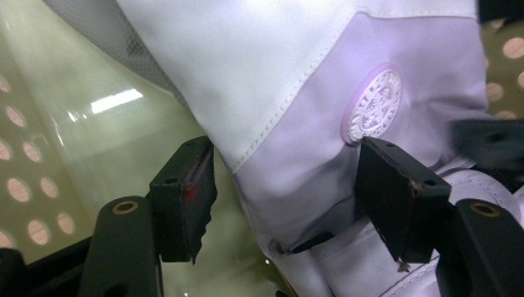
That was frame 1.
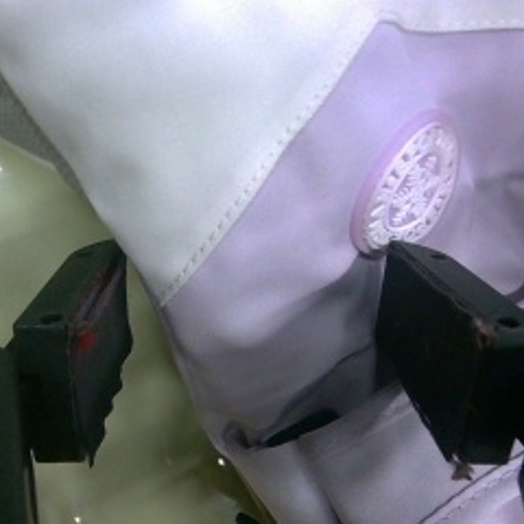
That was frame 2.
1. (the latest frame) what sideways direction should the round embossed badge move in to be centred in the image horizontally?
left
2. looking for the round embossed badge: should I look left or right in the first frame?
right
